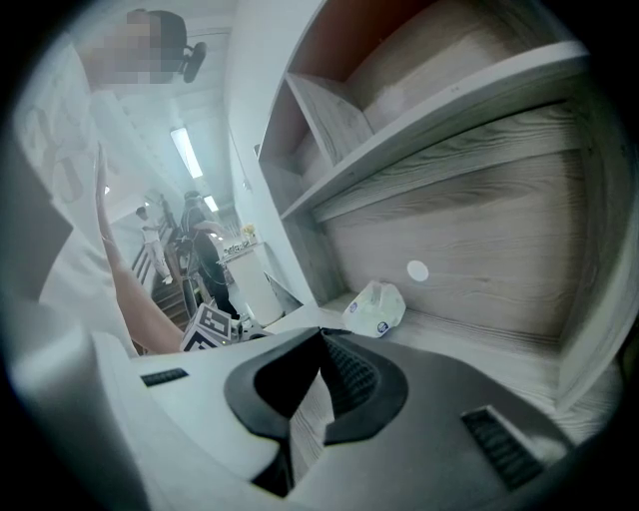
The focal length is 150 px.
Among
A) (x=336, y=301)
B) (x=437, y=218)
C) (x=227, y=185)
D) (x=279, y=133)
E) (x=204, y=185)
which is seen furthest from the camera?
(x=227, y=185)

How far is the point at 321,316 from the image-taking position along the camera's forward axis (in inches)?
18.50

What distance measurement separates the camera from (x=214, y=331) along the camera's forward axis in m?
0.186

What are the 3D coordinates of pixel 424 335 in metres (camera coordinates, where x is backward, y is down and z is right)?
(-0.248, 0.171, 0.217)

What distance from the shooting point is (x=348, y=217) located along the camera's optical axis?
40.2 cm

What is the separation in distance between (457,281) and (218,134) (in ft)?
9.497

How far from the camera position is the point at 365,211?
345 mm

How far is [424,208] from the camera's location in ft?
0.746

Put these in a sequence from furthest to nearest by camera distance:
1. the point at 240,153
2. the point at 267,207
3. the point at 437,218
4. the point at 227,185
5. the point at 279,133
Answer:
the point at 227,185, the point at 240,153, the point at 267,207, the point at 279,133, the point at 437,218

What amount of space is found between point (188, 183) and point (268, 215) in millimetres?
2731

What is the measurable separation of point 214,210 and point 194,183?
0.745 m

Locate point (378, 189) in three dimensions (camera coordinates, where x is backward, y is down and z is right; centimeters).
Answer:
(-27.5, -12.8, 11.9)

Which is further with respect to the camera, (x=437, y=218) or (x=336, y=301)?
(x=336, y=301)

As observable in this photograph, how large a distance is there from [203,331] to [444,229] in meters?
0.416

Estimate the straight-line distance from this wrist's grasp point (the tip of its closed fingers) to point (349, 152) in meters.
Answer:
0.238

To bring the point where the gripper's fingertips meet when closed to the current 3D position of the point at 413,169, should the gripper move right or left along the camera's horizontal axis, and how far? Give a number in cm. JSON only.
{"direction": "right", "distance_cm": 16.0}

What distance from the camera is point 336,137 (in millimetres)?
195

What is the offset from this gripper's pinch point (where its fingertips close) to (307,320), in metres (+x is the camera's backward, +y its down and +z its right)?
(-0.369, 0.174, -0.035)

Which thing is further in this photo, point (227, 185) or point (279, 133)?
point (227, 185)

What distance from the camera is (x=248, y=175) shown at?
1.265m

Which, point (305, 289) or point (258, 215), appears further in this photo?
point (258, 215)

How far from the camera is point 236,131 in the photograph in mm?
1102

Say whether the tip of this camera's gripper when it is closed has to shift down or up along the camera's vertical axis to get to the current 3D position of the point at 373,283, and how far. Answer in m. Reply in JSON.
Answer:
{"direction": "down", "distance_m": 0.028}

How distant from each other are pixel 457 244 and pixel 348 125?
274 mm

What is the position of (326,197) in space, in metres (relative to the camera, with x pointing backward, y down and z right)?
(-0.374, -0.145, 0.019)

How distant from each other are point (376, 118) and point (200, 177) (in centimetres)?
306.3

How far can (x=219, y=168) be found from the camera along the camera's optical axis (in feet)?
7.592
